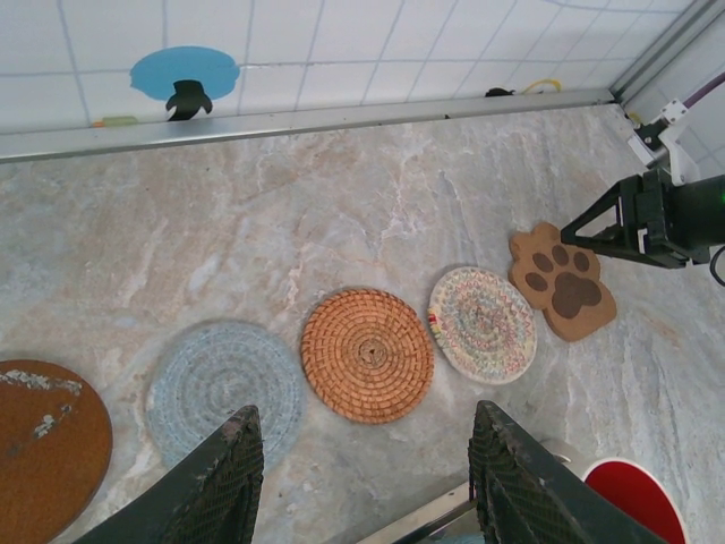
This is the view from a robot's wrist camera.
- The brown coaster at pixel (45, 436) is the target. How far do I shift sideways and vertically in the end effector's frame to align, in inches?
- Left by 7.3 inches / down by 5.1 inches
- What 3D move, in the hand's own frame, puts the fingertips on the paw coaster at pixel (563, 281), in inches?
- Right by 7.8 inches / down by 5.3 inches / forward by 12.4 inches
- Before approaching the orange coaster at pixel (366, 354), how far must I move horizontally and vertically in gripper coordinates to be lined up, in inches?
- Right by 0.1 inches / down by 5.5 inches
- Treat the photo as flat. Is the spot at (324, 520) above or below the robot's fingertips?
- Below
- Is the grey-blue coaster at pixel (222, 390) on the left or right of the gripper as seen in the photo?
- Left
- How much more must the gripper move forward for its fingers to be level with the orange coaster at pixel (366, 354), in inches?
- 8.2 inches
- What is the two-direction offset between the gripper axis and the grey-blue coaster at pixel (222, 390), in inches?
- Left by 3.8 inches / down by 5.3 inches
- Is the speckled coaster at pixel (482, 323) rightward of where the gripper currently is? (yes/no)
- Yes
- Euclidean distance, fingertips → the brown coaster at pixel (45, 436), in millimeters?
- 253 millimeters
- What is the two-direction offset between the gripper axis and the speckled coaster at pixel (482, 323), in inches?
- Right by 4.0 inches / down by 5.6 inches
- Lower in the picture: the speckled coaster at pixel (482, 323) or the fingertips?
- The fingertips
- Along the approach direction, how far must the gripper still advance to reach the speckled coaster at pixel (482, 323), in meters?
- 0.254 meters
